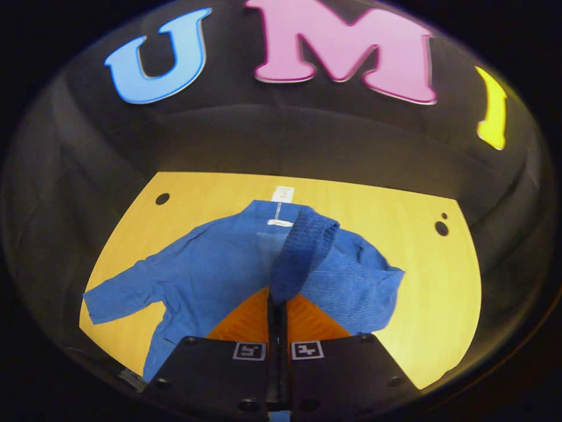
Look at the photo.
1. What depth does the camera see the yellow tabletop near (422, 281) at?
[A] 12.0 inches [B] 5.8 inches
[A] 12.0 inches
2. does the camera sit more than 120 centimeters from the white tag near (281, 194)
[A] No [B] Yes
[A] No
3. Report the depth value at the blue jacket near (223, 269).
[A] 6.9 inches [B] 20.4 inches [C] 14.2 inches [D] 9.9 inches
[C] 14.2 inches
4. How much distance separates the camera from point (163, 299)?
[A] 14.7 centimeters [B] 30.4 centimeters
[B] 30.4 centimeters
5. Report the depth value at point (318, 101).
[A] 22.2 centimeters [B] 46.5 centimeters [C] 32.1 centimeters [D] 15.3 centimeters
[C] 32.1 centimeters
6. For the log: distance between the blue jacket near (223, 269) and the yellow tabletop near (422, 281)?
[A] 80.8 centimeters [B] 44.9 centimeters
[B] 44.9 centimeters
